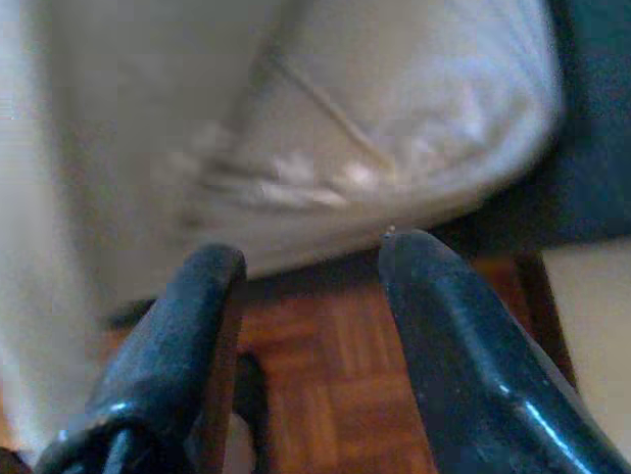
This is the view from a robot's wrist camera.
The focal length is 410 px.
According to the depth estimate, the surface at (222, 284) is seven centimetres from the camera.
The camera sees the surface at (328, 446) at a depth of sixty-eight centimetres.
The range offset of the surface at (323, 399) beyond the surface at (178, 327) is sixty-one centimetres.
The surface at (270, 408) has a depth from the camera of sixty-seven centimetres.
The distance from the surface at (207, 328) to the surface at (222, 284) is one centimetre.
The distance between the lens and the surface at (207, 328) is six centimetres.
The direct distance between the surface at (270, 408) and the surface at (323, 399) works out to nine centimetres.
